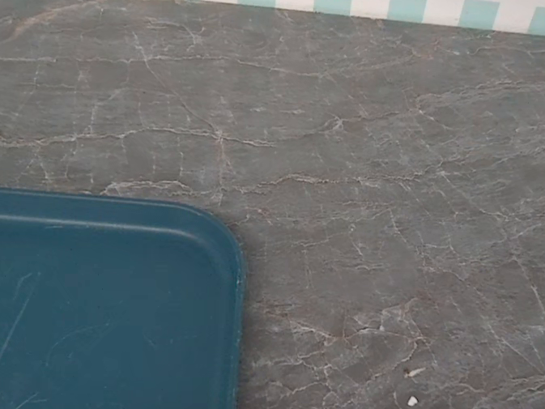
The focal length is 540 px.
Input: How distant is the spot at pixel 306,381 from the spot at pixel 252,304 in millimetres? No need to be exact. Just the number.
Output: 40
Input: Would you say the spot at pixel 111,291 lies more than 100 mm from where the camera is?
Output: yes
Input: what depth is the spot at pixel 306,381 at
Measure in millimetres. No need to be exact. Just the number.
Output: 204
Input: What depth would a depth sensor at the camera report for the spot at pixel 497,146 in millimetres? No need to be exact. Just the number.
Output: 320
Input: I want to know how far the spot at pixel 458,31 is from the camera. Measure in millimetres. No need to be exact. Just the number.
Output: 416
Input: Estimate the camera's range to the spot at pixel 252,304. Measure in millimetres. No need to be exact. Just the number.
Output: 228
